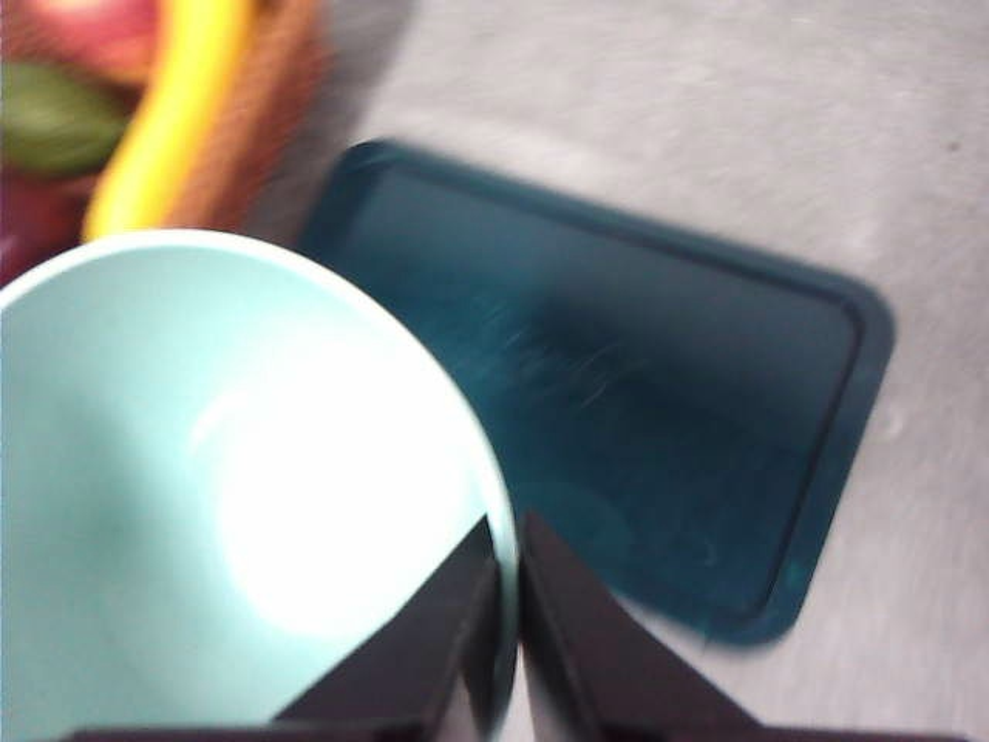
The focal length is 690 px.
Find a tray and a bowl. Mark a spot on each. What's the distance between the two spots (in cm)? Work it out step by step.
Tray: at (618, 387), depth ≈ 30.1 cm
Bowl: at (203, 493), depth ≈ 16.6 cm
Offset across the image ≈ 12.3 cm
Depth offset = 30.1 − 16.6 = 13.5 cm
Total distance = √(offset across the image² + depth offset²) = √(12.3² + 13.5²) = 18.3 cm
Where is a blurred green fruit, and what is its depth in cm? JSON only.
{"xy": [54, 115], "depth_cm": 33.0}
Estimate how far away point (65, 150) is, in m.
0.337
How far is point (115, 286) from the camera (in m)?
0.129
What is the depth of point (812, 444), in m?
0.280
